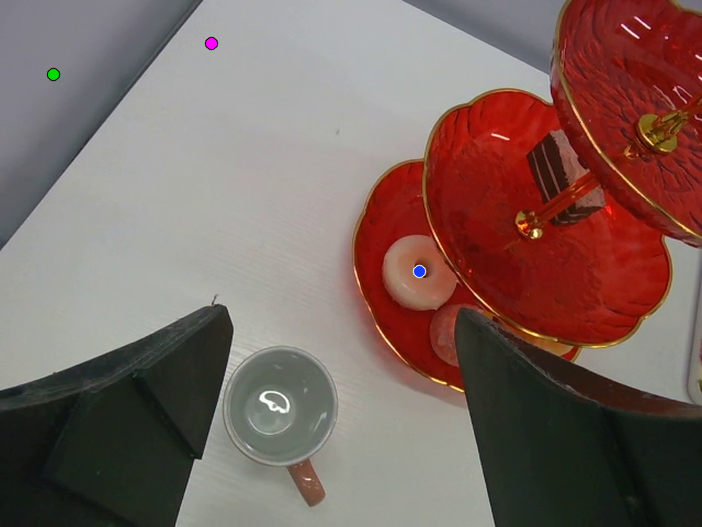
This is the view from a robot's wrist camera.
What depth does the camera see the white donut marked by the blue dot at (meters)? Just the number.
0.390
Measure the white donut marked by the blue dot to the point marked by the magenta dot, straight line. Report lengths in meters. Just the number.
0.326
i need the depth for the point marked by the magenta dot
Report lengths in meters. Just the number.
0.451
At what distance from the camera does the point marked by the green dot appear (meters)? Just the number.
0.361
